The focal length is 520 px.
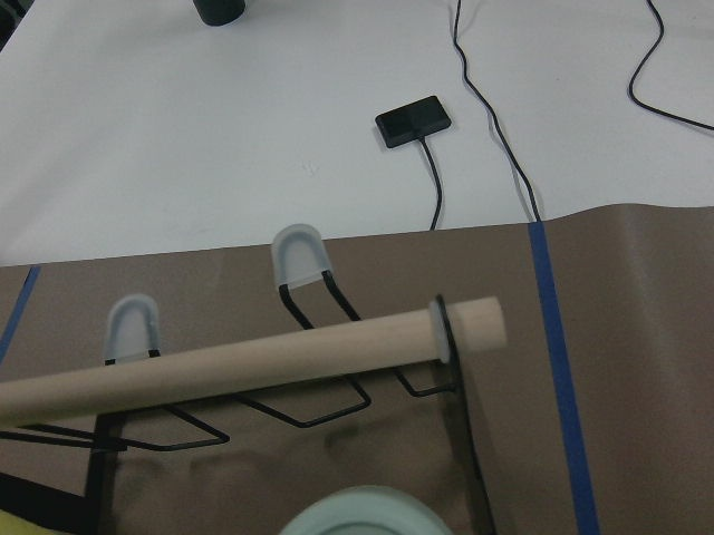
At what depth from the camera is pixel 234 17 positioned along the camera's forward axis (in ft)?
2.52

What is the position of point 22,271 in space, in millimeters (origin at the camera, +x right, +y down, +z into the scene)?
(-283, 1, 437)

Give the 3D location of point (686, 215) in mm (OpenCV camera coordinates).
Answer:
(211, -35, 331)

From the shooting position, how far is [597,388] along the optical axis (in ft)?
0.95

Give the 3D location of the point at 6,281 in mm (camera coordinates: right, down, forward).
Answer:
(-296, 10, 435)

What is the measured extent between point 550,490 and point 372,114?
1.483ft

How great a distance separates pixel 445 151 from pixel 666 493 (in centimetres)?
38.1

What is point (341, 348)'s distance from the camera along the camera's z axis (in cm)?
14.1

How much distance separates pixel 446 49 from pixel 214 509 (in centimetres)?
56.4

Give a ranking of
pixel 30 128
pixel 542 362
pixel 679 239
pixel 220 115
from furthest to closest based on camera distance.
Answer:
1. pixel 30 128
2. pixel 220 115
3. pixel 679 239
4. pixel 542 362

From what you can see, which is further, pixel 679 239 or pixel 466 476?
pixel 679 239

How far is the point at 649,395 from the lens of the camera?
0.926ft

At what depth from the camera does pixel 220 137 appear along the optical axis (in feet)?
2.08

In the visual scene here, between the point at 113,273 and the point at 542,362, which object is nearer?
the point at 542,362

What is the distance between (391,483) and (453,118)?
0.41 meters

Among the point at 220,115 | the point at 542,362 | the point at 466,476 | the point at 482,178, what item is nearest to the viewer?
the point at 466,476

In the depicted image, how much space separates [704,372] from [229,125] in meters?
0.55

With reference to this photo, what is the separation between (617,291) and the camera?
31.6cm

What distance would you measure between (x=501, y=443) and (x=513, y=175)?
30.5cm

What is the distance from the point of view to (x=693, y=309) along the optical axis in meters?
0.30

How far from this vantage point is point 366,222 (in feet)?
1.70

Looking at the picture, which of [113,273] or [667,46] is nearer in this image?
[113,273]

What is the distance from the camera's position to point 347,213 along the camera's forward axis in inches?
20.86
